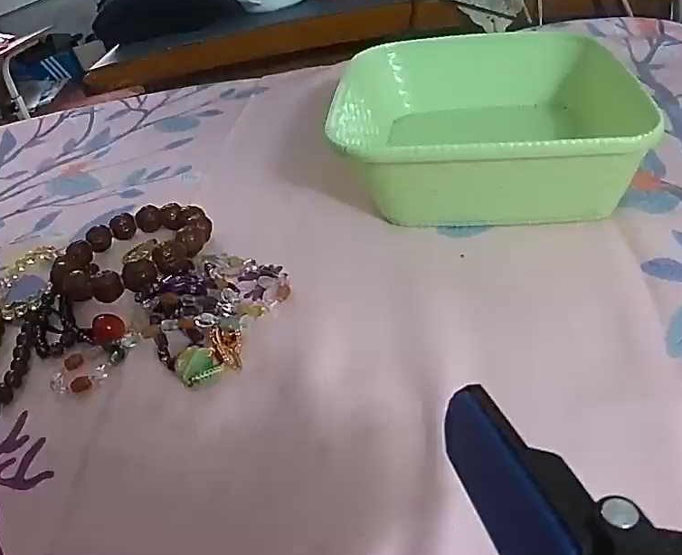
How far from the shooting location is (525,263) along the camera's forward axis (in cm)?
25.0

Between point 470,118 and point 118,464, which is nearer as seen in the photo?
point 118,464

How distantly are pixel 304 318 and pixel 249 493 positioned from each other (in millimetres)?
87

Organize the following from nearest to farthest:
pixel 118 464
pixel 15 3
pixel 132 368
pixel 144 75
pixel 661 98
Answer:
pixel 118 464 < pixel 132 368 < pixel 661 98 < pixel 144 75 < pixel 15 3

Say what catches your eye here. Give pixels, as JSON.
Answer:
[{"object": "empty green plastic basket", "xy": [497, 134]}]

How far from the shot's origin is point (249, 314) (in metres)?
0.251

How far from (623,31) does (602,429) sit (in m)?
0.440

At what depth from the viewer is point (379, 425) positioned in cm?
19.8

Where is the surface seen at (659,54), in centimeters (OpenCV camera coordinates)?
(30.5, -19.0, 42.1)

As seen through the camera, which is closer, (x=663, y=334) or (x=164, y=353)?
(x=663, y=334)

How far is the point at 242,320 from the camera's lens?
0.251 metres

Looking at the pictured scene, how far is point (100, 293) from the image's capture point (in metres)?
0.255

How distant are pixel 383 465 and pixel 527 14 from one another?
0.475 meters

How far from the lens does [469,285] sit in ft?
0.804

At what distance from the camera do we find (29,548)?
16.7cm

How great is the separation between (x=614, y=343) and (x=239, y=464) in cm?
15.3

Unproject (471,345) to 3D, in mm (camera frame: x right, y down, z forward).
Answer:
(53, 27, 220)

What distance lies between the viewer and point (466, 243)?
268 mm
